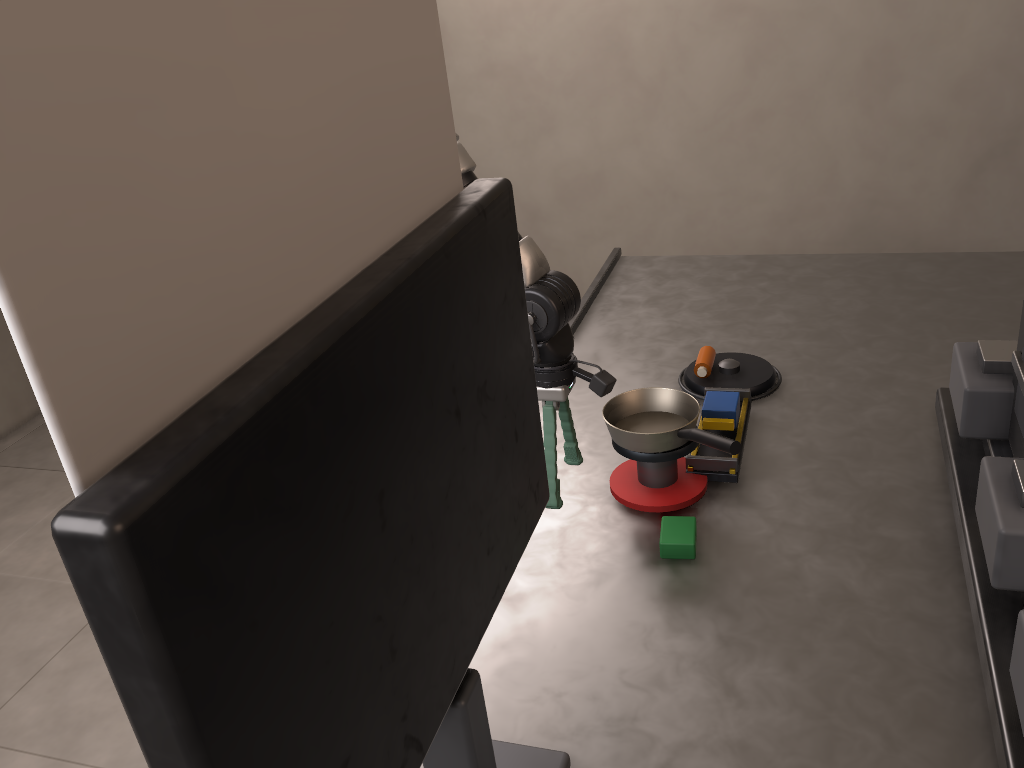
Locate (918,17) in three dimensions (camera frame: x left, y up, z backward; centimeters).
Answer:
(-139.7, 126.0, -314.0)

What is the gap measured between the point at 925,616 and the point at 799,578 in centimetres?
17.6

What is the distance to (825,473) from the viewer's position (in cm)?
158.8

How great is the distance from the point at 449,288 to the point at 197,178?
287 mm

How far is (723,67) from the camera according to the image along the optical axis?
11.170 ft

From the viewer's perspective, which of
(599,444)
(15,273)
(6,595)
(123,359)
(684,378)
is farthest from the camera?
(6,595)

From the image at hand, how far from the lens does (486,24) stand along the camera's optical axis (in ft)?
11.805

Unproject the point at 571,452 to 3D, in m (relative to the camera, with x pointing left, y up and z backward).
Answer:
(-0.085, -0.098, -1.305)

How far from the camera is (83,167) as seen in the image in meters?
0.457

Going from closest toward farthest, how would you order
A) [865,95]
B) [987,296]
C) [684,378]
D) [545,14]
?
[684,378]
[987,296]
[865,95]
[545,14]

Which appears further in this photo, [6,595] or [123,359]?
[6,595]

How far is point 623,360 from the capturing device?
2090mm

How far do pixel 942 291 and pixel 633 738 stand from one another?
61.56 inches

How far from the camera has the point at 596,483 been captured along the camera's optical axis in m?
1.647

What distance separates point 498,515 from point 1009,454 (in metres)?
0.932

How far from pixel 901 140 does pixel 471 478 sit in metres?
3.037

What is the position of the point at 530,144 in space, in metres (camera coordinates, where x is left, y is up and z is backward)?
(-0.076, 0.987, -3.767)

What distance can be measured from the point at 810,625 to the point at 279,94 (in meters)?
1.012

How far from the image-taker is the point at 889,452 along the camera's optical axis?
5.325 ft

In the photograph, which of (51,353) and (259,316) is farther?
(259,316)

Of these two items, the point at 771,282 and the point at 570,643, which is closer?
the point at 570,643

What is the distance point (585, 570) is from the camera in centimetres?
142.9

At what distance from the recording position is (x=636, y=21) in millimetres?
3424
